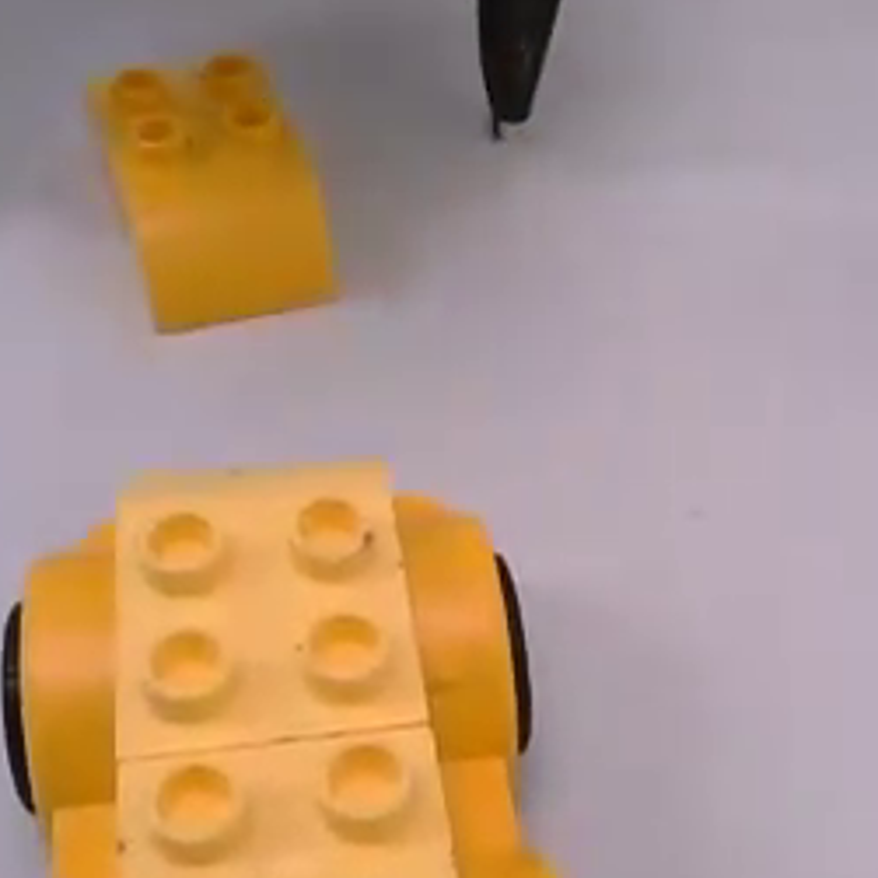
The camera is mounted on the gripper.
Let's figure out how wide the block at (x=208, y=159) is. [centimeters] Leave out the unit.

3.2

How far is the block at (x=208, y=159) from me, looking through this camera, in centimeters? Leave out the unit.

23.1

